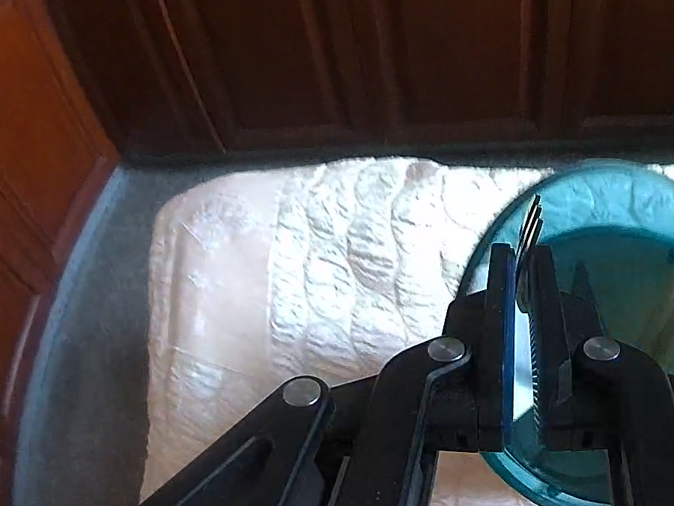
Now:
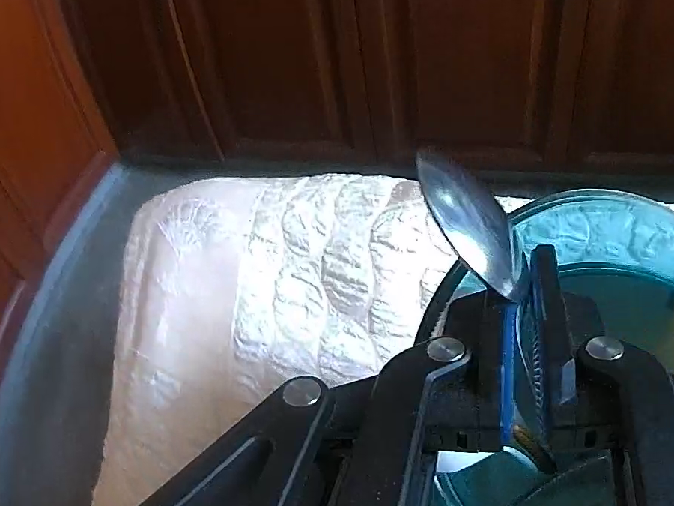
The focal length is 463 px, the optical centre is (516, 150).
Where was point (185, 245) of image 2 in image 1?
[213, 241]
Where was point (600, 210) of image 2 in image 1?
[601, 177]
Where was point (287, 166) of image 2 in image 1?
[295, 153]
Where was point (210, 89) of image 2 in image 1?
[208, 85]
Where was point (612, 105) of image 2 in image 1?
[604, 71]
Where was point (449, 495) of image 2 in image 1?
hidden
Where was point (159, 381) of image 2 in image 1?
[200, 372]
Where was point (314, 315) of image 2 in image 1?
[344, 294]
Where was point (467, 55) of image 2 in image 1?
[459, 32]
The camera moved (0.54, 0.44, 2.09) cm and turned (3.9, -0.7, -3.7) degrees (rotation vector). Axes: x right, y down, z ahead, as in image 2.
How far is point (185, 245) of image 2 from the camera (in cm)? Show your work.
Match in image 1: (213, 241)
Lens distortion: too large to triangulate
Estimated depth ≈ 22.3 cm
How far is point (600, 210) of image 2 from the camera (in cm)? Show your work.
Match in image 1: (601, 177)
Lens distortion: small
With the camera's turn undone = (601, 177) rotated by (-3.9, 0.7, 3.7) degrees = (604, 215)
Disparity in y = 215 - 210 = 5 px, too small to triangulate
Estimated depth ≈ 14.3 cm
